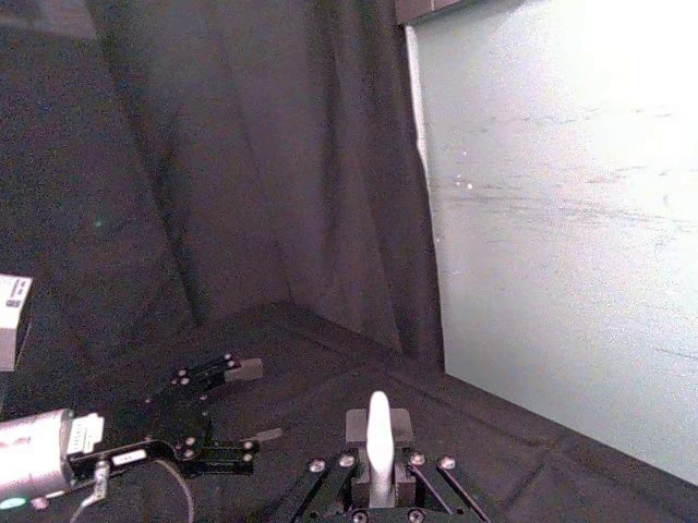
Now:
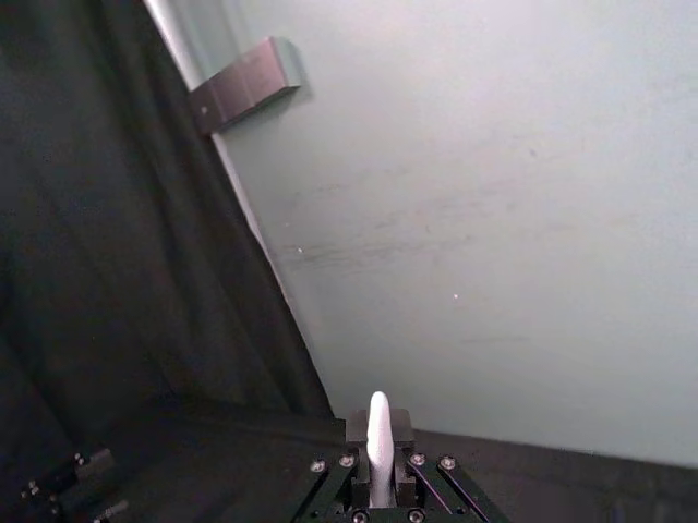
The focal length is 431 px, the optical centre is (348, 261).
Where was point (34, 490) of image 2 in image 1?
[184, 380]
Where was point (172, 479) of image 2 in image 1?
[302, 402]
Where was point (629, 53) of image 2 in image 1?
out of view
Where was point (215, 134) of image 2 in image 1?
[410, 27]
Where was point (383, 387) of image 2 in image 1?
[517, 363]
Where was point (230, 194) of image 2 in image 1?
[407, 103]
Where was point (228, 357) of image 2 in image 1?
[356, 282]
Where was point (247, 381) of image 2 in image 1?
[367, 312]
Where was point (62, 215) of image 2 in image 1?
[232, 86]
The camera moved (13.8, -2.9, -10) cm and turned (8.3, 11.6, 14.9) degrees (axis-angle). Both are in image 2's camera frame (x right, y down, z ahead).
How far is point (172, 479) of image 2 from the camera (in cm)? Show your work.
In image 1: (302, 402)
Lens distortion: small
Without the rotation = (302, 402) rotated by (-8.3, -11.6, -14.9) degrees = (257, 501)
Disparity in x = 257 − 172 = 85 px
Pixels from centre = 257 − 348 = -91 px
Depth = (focal length × move right − pixels from centre × move ahead) ÷ disparity = (431 × 13.8 − (-91) × (-10)) ÷ 85 = (5947.8 − 910) ÷ 85 = 5037.8 ÷ 85 = 59.3 cm
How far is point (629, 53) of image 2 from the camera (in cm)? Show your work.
In image 1: out of view, so can't triangulate
Estimated depth ≈ 51.1 cm
